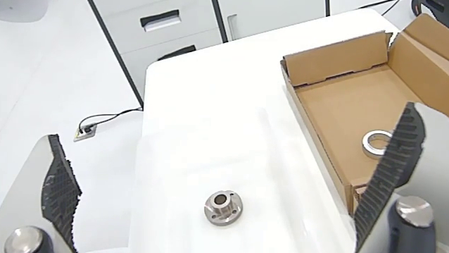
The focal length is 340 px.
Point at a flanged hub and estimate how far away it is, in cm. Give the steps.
Pixel: (224, 208)
Endpoints: (204, 208), (242, 208)
Apparent size = 242 − 204 = 38 px
Actual size ≈ 5.5 cm
Depth = focal length × actual size / apparent size = 340 × 5.5 / 38 = 49.2 cm
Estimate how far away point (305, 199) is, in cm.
48.0
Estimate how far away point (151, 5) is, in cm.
104.3
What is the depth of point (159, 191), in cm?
54.6
